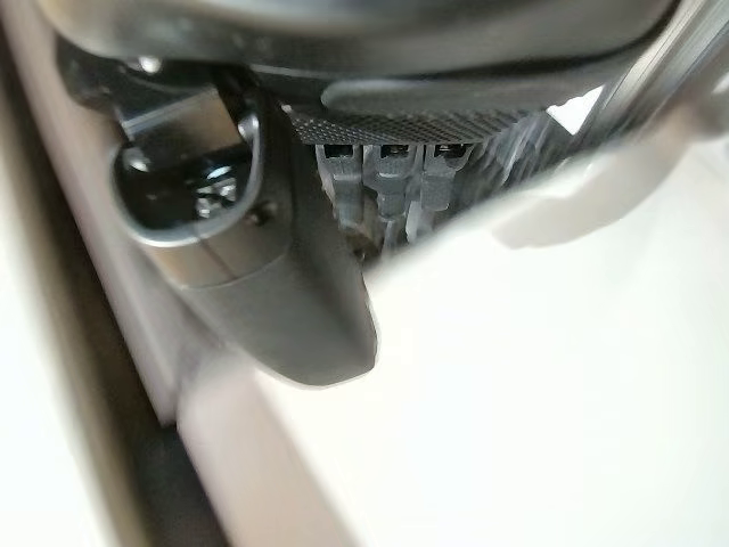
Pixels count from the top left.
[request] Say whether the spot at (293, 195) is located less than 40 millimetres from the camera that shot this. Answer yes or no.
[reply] no
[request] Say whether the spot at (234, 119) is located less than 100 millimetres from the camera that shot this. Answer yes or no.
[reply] yes
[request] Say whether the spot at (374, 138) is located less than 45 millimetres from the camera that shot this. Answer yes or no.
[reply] no
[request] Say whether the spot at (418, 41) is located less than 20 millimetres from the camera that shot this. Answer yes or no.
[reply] no
